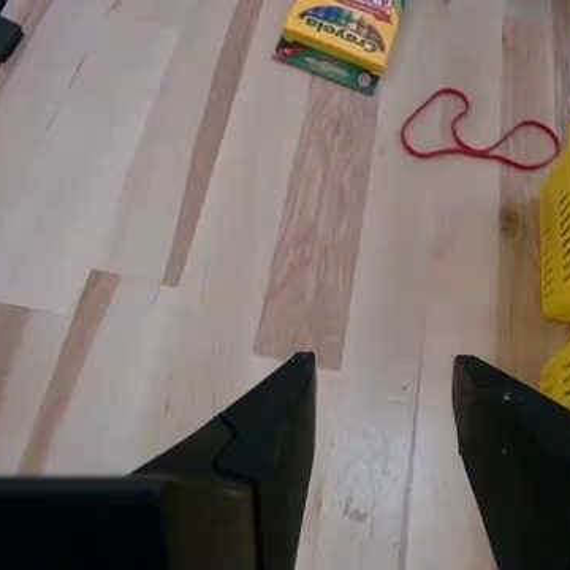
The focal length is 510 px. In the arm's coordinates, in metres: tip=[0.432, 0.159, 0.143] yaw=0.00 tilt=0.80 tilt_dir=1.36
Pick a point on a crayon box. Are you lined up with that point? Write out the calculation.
Crayon box: pixel (338, 32)
Going straight down, the gripper lands at: (291, 453)
Gap right in the image ≈ 0.018 m
Gap up in the image ≈ 0.265 m
Image right, in the arm's axes = (cos(yaw), sin(yaw)) = (cos(0.00), sin(0.00)) = (1.000, 0.000)
Image up, in the arm's axes = (-sin(yaw), cos(yaw)) = (0.000, 1.000)
Move = gap right × image right + gap up × image up = 0.018 × (1.000, 0.000) + 0.265 × (0.000, 1.000) = (0.018, 0.265) m
New position = tip + move = (0.432, 0.159) + (0.018, 0.265) = (0.450, 0.424) m
Distance to move = √(0.018² + 0.265²) = 0.266 m
Lined up (within 0.02 m)? 0.266 ≥ 0.02, so no
